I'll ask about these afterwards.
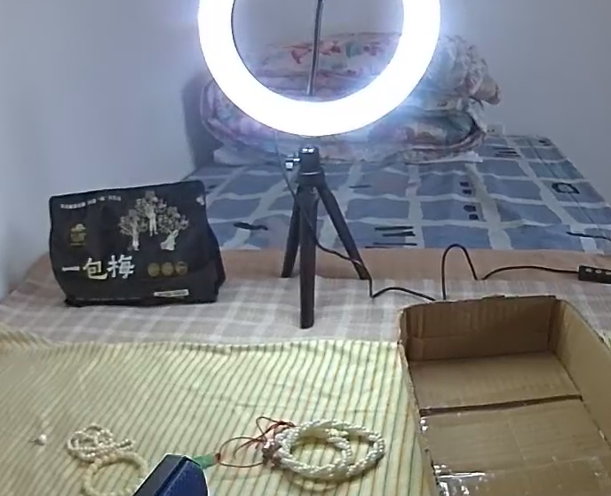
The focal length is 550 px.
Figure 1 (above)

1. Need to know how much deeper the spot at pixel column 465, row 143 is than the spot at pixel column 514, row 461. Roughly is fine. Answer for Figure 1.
It's 94 centimeters deeper.
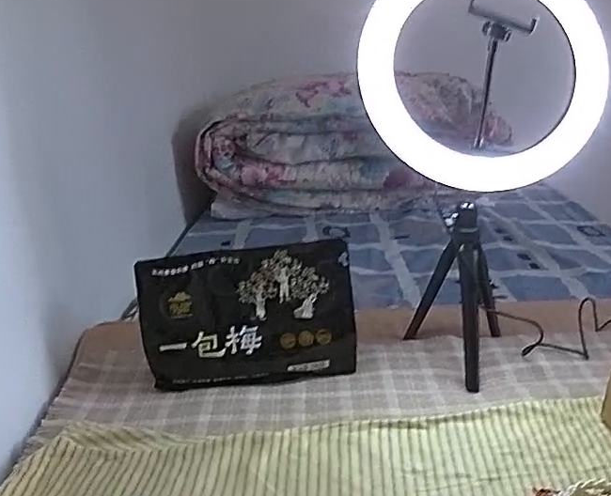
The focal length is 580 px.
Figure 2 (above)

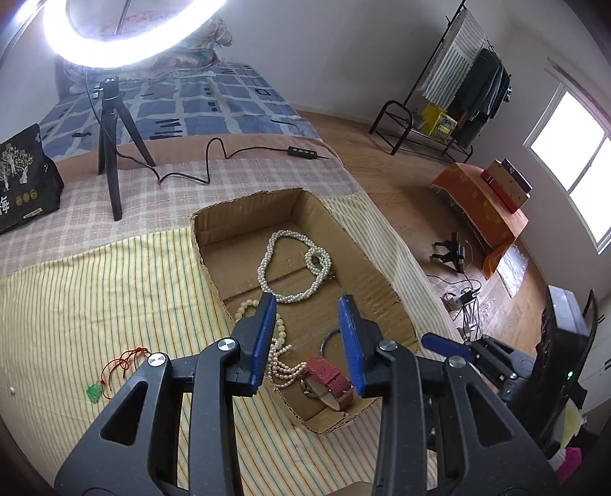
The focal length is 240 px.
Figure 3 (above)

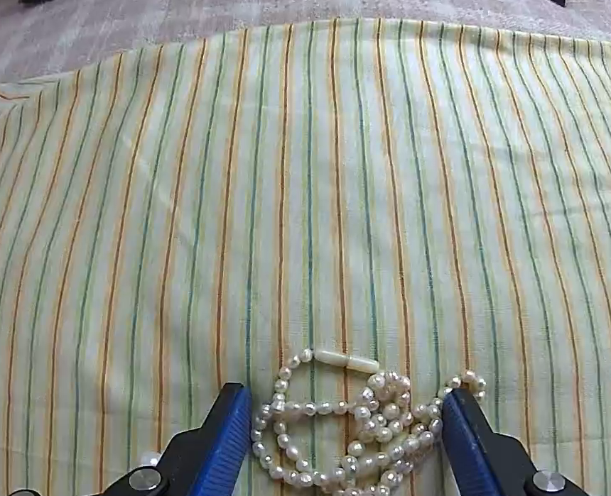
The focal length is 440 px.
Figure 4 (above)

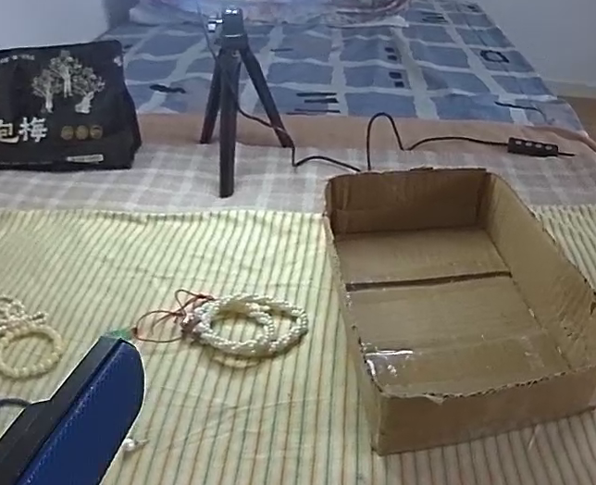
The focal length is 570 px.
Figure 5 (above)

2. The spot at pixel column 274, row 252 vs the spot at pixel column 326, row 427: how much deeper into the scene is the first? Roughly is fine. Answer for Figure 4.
2 centimeters behind.
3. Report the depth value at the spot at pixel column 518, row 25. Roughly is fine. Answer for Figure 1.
Roughly 159 centimeters from the viewpoint.
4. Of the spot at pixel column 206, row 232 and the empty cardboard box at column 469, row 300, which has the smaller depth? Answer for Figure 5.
Looks like the empty cardboard box at column 469, row 300.
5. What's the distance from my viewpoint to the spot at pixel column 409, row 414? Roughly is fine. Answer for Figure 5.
Approximately 32 centimeters.
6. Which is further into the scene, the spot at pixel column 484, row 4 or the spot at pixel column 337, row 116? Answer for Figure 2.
That's the spot at pixel column 337, row 116.
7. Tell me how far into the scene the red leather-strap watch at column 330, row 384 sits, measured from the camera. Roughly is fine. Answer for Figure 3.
Roughly 18 centimeters from the viewpoint.
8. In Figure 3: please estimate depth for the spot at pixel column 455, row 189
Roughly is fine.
134 centimeters or so.
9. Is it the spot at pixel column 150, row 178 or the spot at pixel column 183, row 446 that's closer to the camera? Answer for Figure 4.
The spot at pixel column 183, row 446 is closer.
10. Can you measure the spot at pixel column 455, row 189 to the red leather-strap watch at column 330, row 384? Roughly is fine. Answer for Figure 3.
Straight line: 160 centimeters.
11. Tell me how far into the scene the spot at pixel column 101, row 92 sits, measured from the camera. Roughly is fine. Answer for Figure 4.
Roughly 16 centimeters.
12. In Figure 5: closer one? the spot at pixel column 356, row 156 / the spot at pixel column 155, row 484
That would be the spot at pixel column 155, row 484.
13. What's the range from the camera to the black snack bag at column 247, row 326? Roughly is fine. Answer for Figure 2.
Roughly 62 centimeters.
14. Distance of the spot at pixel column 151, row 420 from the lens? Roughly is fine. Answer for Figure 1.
The spot at pixel column 151, row 420 sits about 48 centimeters away.
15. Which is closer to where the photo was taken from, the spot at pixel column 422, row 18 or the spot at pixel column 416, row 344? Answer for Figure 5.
The spot at pixel column 416, row 344 sits closer.
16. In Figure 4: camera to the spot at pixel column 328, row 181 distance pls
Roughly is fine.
14 centimeters from the camera.
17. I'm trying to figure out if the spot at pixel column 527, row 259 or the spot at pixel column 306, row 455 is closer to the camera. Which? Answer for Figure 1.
The spot at pixel column 306, row 455 is the nearer one.
